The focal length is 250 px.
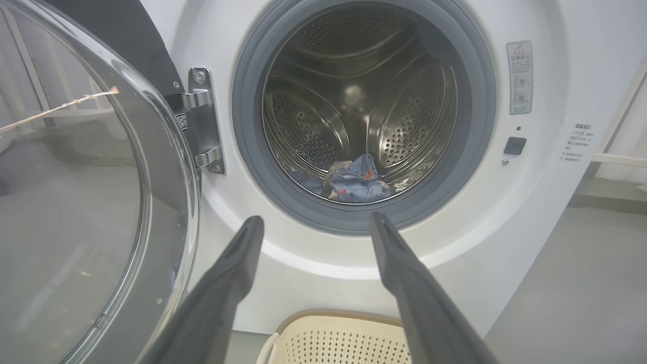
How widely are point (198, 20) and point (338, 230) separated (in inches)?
13.89

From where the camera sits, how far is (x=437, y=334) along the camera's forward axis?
2.37 inches

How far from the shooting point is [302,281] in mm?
472

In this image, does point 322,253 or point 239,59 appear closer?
point 239,59

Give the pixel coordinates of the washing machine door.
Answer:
[76,202]

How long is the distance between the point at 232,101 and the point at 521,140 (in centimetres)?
38.1

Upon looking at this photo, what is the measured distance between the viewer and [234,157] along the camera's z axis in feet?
1.243

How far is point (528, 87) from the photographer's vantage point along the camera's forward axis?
0.274 m

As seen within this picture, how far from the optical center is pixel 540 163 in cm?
30.9

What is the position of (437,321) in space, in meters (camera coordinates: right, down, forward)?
(0.029, 0.033, 0.062)

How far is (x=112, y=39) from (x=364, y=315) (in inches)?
20.28

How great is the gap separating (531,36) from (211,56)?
374mm

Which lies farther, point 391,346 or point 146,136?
point 391,346

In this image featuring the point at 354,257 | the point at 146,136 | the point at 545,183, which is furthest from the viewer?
the point at 354,257

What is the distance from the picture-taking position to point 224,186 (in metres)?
0.401

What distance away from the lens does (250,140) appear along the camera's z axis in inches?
14.56

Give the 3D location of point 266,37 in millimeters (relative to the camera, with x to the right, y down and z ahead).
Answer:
(-71, -196, 307)

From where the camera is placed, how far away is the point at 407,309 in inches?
2.82
